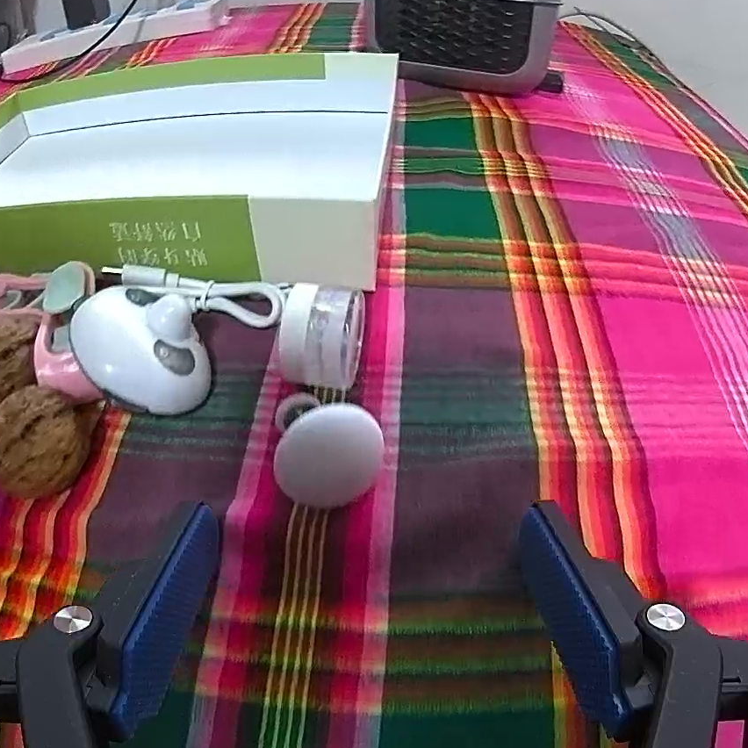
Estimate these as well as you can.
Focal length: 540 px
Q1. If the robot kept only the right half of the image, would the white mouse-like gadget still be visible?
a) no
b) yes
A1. a) no

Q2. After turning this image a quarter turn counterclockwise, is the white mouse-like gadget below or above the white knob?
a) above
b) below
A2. b) below

